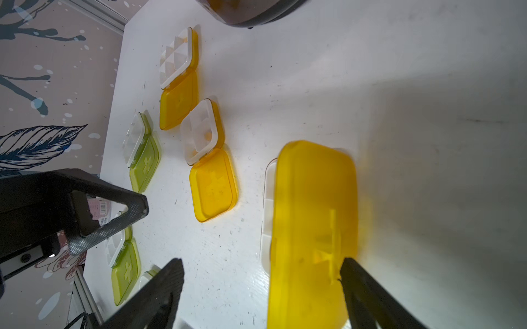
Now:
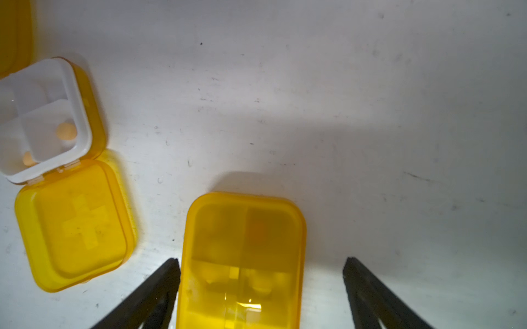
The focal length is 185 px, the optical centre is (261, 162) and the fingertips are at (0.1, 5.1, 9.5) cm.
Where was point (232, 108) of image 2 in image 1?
[290, 101]
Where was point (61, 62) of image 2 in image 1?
[207, 100]
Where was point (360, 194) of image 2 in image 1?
[406, 148]
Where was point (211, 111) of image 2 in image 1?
[278, 107]
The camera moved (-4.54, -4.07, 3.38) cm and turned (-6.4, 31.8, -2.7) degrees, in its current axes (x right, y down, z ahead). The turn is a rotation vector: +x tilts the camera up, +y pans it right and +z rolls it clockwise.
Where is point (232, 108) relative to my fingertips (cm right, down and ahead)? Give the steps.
Match in image 1: (290, 101)
Lens distortion: small
Corrected for the turn = (290, 101) rotated by (6.4, -31.8, 2.7) degrees = (186, 70)
Parallax in x = 186 - 232 = -46 px
Pixels from centre = 186 - 261 = -75 px
Depth = (focal length × move right - pixels from centre × move ahead) / parallax = (185 × (-4.54) - (-75) × 3.38) / (-46) = (-839.9 - (-253.5)) / (-46) = -586.4 / (-46) = 12.7 cm
Right of the camera ≈ -2.0 cm
Down from the camera ≈ -3.5 cm
From the fingertips = (right, down, depth) - fingertips = (-2.0, -3.5, 12.7) - (0.1, 5.1, 9.5) = (-2.1, -8.6, 3.2) cm
Between the fingers? no
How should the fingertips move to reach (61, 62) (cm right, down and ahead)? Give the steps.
Match in image 1: (207, 100)
Lens distortion: small
Corrected for the turn = (207, 100) rotated by (6.4, -31.8, 2.7) degrees = (52, 34)
Parallax in y = 34 - 62 = -28 px
Pixels from centre = 34 - 162 = -128 px
Depth = (focal length × move down - pixels from centre × move ahead) / parallax = (185 × (-4.07) - (-128) × 3.38) / (-28) = (-752.95 - (-432.64)) / (-28) = -320.31 / (-28) = 11.4 cm
Right of the camera ≈ -12.4 cm
Down from the camera ≈ -5.8 cm
From the fingertips = (right, down, depth) - fingertips = (-12.4, -5.8, 11.4) - (0.1, 5.1, 9.5) = (-12.5, -10.9, 1.9) cm
Between the fingers? no
